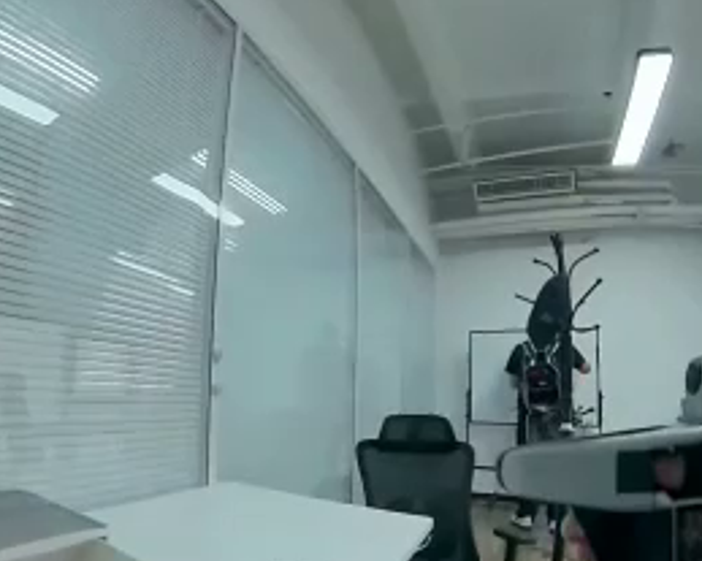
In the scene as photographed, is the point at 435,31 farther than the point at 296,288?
Yes

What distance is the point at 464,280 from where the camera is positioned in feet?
13.228

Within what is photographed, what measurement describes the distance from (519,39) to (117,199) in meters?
2.781

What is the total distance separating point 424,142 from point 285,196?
2.643 meters

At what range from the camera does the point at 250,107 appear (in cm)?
141.3

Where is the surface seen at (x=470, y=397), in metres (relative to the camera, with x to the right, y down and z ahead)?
(1.097, 1.022, 3.570)

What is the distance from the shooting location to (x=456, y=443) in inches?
63.19

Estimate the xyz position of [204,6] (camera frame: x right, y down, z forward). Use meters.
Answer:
(-0.451, -0.939, 1.234)

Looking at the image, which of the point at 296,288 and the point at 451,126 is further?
the point at 451,126

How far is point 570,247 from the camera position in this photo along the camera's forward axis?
374.8cm

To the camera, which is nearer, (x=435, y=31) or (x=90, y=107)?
(x=90, y=107)

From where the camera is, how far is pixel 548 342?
4.922 feet

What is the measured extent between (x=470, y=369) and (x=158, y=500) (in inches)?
128.82

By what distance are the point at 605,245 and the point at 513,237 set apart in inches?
33.84

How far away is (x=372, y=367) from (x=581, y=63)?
8.409 feet

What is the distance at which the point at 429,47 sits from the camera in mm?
2679

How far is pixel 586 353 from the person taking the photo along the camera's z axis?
10.914 feet

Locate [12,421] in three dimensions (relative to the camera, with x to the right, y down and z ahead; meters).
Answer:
(-0.603, 0.231, 0.548)

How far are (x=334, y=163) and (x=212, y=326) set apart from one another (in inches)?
47.80

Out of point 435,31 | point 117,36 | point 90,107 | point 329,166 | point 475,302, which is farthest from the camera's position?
point 475,302

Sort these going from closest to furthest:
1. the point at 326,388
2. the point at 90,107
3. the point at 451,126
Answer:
the point at 90,107
the point at 326,388
the point at 451,126

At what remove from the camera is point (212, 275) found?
1.124m

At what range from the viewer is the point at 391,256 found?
2733 millimetres
